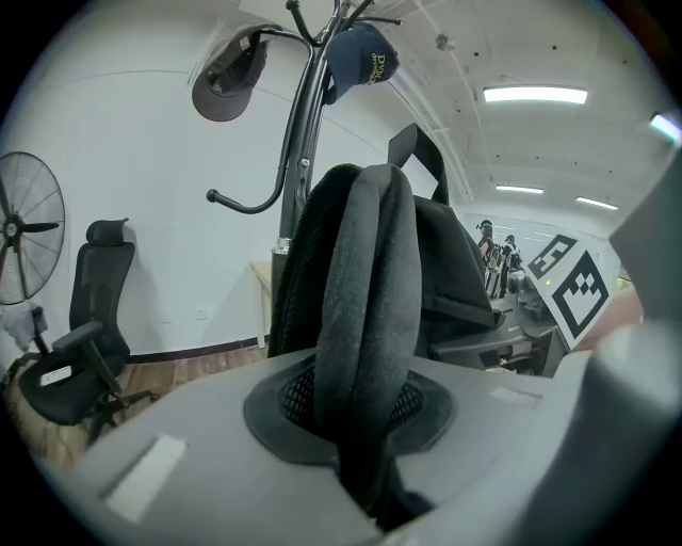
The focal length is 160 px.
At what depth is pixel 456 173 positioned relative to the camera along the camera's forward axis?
2.70 m

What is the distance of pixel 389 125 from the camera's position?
1696 millimetres

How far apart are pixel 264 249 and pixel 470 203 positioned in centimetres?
585.2

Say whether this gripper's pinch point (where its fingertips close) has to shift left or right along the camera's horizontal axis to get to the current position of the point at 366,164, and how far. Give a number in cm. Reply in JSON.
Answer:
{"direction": "right", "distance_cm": 25.7}

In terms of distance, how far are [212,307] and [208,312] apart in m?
0.05

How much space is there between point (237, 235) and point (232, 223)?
3.41 inches

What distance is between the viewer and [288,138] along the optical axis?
0.642ft

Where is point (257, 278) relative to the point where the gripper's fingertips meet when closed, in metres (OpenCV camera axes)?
(-0.655, 0.022, 1.028)

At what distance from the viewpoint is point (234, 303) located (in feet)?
3.54

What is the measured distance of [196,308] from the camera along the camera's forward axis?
35.09 inches

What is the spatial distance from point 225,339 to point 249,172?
4.240 feet

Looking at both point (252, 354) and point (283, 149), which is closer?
point (283, 149)

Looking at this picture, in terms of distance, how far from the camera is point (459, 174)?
272.6 centimetres

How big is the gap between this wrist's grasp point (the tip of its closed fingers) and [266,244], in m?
1.22

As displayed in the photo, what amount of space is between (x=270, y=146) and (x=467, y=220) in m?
5.64

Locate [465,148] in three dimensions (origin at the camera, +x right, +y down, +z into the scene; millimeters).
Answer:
(2775, -2724, 2589)

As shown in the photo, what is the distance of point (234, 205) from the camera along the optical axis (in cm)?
20.8

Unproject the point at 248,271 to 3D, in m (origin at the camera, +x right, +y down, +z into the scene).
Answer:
(-0.702, 0.019, 1.106)

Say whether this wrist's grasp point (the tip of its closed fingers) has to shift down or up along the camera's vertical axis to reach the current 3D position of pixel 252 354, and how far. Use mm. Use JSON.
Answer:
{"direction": "down", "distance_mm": 657}

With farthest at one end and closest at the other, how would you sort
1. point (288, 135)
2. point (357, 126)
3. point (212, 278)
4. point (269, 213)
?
1. point (357, 126)
2. point (269, 213)
3. point (212, 278)
4. point (288, 135)

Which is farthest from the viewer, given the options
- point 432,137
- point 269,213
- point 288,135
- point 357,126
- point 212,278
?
point 432,137

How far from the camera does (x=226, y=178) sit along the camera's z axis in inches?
33.45

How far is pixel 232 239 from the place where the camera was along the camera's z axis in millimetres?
983

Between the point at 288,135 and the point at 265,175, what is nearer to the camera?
the point at 288,135

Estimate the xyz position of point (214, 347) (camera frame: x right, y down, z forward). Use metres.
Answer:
(-1.009, 0.619, 0.999)

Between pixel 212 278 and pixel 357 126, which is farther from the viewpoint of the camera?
pixel 357 126

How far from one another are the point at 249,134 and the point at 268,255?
91.3 cm
